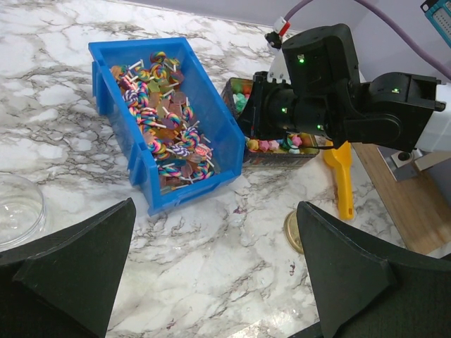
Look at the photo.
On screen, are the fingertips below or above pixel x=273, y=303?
above
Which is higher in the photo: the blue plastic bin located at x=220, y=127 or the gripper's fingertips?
the blue plastic bin located at x=220, y=127
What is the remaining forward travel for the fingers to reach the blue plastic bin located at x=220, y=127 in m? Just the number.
0.251
